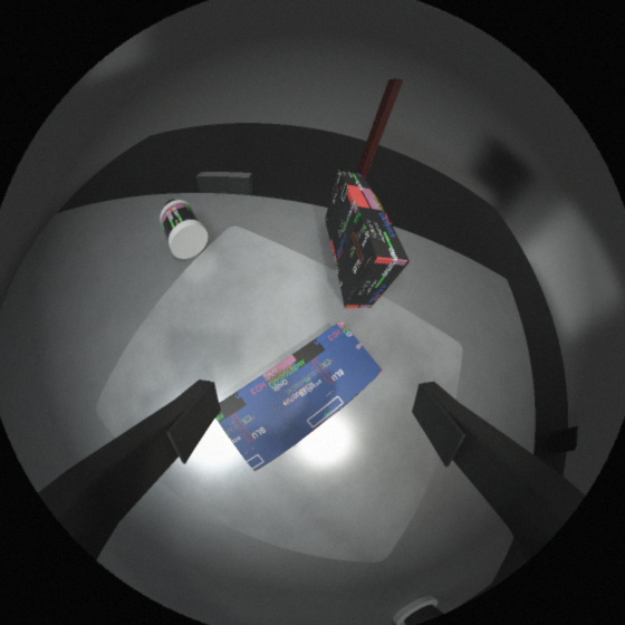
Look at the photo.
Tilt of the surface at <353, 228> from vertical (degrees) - 0 deg
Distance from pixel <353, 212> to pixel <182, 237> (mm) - 230 mm
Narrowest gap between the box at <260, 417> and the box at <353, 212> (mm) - 35 mm
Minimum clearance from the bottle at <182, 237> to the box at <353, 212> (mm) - 194 mm
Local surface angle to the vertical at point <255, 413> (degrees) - 90 deg
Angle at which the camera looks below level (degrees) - 62 deg
